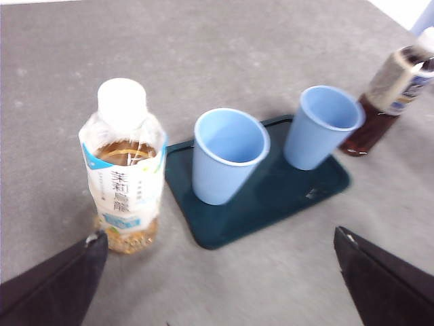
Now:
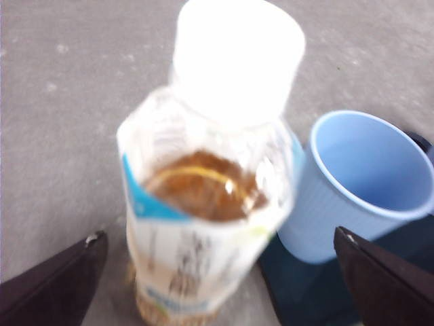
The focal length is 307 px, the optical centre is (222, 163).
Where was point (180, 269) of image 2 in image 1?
[115, 193]
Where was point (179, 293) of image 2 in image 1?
[119, 210]
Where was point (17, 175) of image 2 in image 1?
[6, 170]
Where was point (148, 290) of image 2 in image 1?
[105, 216]
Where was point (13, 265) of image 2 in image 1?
[14, 226]
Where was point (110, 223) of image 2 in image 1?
[78, 195]
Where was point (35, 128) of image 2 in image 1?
[12, 136]
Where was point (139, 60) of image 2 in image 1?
[85, 75]
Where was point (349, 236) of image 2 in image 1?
on the gripper
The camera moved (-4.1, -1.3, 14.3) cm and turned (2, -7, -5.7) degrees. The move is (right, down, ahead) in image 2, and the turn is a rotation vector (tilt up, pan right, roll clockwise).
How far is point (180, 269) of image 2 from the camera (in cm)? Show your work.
Match in image 1: (115, 193)
Lens distortion: small
With the camera's turn undone = (115, 193) rotated by (-2, 7, 5.7) degrees = (152, 194)
Parallax in y = 194 - 269 = -75 px
Pixels from centre = 194 - 163 = 31 px
Depth = (focal length · move down - pixels from centre · move ahead) / parallax = (307 · (-1.3) - 31 · 14.3) / (-75) = (-399.1 - 443.3) / (-75) = -842.4 / (-75) = 11.2 cm
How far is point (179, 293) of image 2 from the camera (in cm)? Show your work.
Match in image 1: (119, 210)
Lens distortion: small
With the camera's turn undone = (119, 210) rotated by (-2, 7, 5.7) degrees = (154, 211)
Parallax in y = 211 - 293 = -82 px
Pixels from centre = 211 - 163 = 48 px
Depth = (focal length · move down - pixels from centre · move ahead) / parallax = (307 · (-1.3) - 48 · 14.3) / (-82) = (-399.1 - 686.4) / (-82) = -1085.5 / (-82) = 13.2 cm
